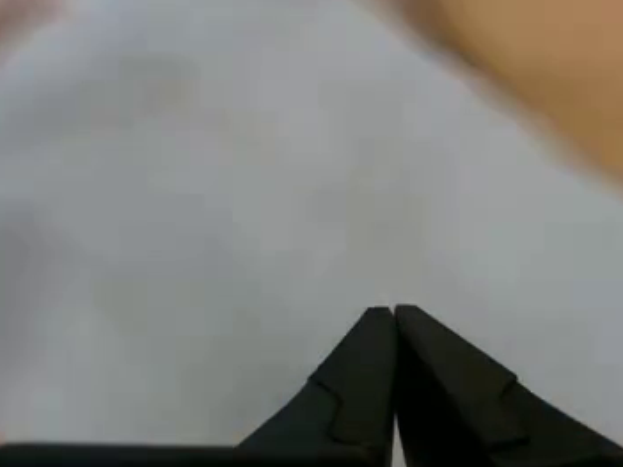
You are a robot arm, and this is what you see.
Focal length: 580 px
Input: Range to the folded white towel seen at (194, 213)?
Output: 0.186 meters
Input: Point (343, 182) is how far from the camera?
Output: 0.191 meters
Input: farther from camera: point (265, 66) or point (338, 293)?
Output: Point (265, 66)
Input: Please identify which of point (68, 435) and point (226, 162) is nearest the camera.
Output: Point (68, 435)
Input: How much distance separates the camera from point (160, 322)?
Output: 0.173 meters
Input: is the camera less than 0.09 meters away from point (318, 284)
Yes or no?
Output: No
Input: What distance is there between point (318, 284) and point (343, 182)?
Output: 0.036 meters
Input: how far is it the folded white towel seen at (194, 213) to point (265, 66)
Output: 0.061 meters
